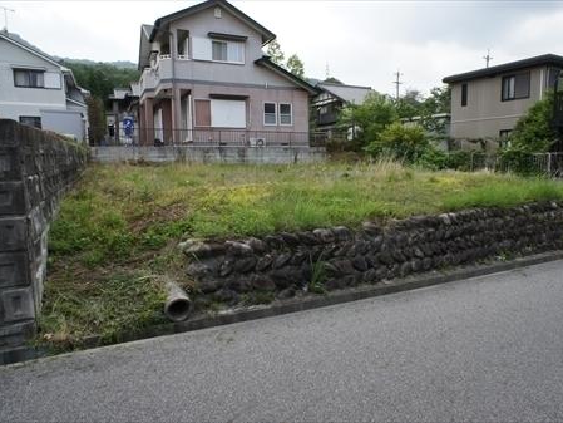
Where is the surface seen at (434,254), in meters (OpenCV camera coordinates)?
(2.07, 0.58, 5.71)

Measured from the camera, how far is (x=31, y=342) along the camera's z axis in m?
3.41

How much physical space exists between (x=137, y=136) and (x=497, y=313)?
2100cm

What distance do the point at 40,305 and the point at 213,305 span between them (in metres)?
1.43

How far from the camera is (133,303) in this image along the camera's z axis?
154 inches

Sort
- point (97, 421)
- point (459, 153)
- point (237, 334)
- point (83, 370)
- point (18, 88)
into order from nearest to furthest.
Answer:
point (97, 421), point (83, 370), point (237, 334), point (459, 153), point (18, 88)

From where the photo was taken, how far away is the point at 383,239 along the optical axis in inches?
209

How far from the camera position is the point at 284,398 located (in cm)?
280

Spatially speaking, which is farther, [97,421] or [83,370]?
[83,370]

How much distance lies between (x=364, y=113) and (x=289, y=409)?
23307mm

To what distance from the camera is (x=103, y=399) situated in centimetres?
283

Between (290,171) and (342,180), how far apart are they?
279cm

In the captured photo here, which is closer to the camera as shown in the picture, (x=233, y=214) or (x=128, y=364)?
(x=128, y=364)

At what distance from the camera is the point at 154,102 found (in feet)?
79.2

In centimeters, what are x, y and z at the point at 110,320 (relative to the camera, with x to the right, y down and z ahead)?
(-142, 91, 371)

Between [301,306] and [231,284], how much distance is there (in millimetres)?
768

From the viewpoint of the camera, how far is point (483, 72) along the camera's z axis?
20.8m

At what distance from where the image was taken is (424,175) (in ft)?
33.8

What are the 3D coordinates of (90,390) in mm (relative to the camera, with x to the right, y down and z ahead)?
(-1250, 1182, 2934)

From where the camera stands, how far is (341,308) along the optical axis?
14.9 feet

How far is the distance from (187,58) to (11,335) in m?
18.8

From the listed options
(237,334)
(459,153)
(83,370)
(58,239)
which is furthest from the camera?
(459,153)

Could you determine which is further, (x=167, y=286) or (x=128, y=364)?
(x=167, y=286)
